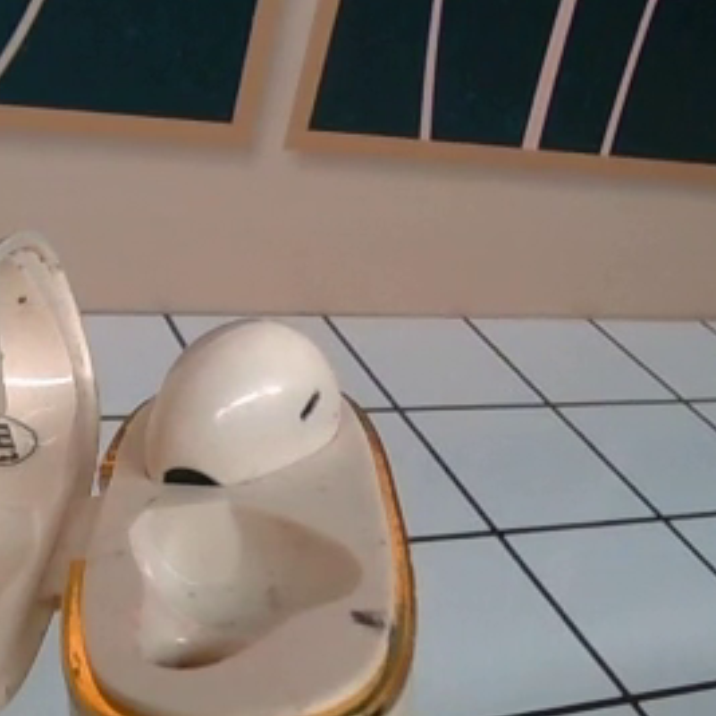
Answer: to be horizontally centred in the photo, the cream charging case near column 240, row 618 moves right.
For the cream earbud versus the cream charging case near column 240, row 618 in the camera frame, the vertical direction is up.
to get centred horizontally in the frame, the cream earbud needs to go right.
